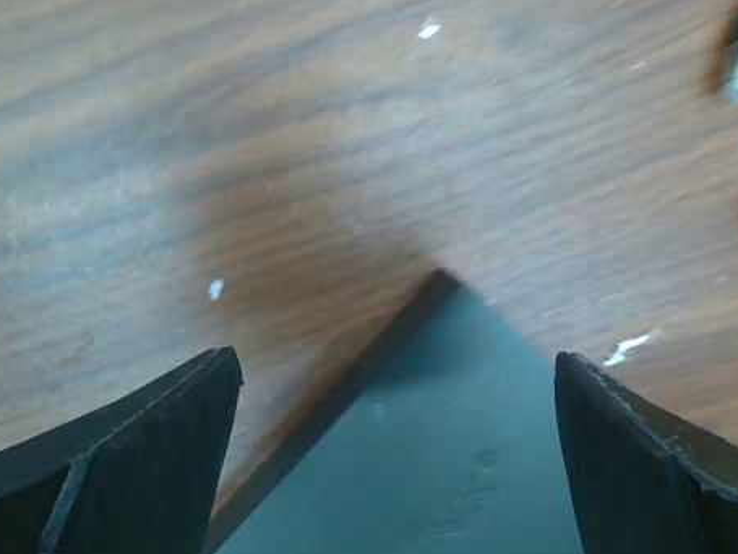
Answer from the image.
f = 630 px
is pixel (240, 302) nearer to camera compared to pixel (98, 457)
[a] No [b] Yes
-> [a]
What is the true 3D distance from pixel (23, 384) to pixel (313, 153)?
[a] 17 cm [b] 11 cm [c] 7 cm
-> [b]
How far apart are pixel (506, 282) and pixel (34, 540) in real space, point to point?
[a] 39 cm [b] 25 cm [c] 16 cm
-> [c]
